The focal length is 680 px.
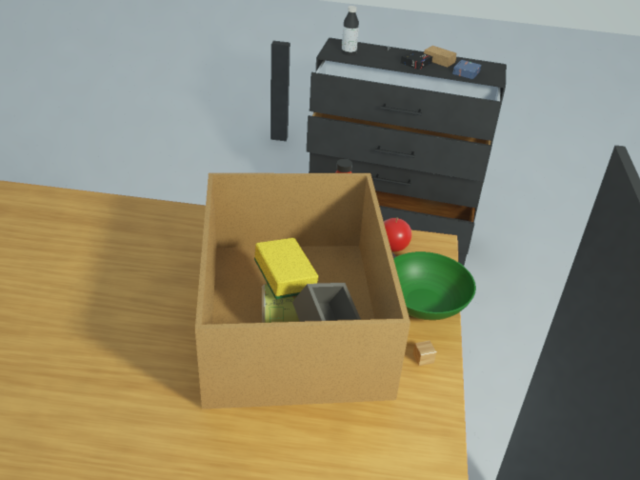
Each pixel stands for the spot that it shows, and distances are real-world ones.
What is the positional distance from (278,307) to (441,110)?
4.680 ft

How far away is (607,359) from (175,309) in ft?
2.50

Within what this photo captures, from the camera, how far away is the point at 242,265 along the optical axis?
1.30 metres

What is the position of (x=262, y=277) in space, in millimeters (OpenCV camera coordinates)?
(-108, 71, 1278)

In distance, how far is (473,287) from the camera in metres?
1.21

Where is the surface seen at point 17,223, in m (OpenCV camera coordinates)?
(-0.601, -0.033, 1.378)

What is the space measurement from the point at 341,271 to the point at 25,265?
0.59 m

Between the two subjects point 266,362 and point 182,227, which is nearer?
point 266,362

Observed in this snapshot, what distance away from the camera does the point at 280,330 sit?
3.110ft

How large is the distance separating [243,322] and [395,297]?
0.30 m

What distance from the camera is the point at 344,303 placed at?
1.10m

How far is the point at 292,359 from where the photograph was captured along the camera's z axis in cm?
98.5

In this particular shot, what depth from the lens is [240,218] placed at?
1305 mm

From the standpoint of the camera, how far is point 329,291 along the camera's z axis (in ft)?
3.61

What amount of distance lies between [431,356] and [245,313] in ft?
1.09

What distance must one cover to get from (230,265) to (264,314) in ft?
0.67

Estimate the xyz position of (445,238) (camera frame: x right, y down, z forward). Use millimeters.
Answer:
(263, -3, 1409)

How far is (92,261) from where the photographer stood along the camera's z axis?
4.252ft

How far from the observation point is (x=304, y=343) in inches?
38.07

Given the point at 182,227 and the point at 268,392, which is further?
the point at 182,227
